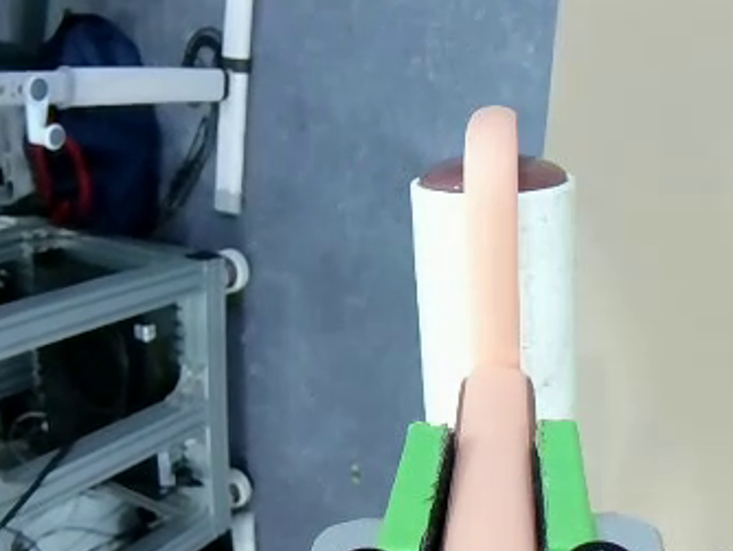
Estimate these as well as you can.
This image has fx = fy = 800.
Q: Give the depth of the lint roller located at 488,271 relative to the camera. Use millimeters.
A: Around 166 mm
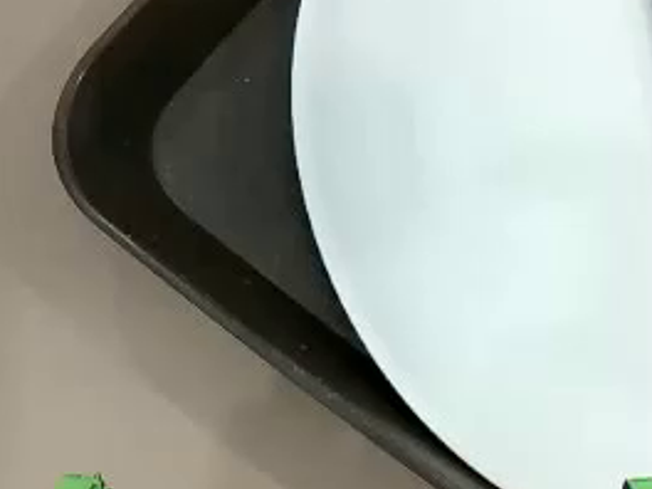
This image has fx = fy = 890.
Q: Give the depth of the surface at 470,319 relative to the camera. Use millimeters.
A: Around 231 mm
